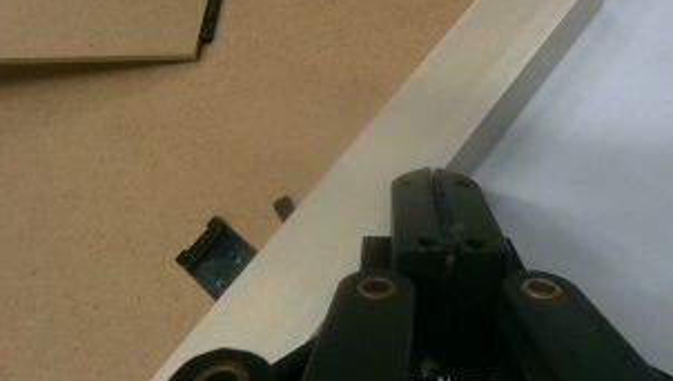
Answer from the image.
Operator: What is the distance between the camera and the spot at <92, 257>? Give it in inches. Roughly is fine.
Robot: About 6 inches.
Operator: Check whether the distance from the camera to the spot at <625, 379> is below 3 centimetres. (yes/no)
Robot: No.
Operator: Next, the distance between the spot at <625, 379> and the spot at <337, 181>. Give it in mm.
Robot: About 83 millimetres.
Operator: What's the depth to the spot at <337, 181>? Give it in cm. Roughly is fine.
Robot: About 12 centimetres.
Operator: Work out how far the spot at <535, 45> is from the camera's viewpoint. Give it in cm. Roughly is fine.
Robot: About 13 centimetres.
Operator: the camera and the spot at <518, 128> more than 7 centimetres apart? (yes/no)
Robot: Yes.
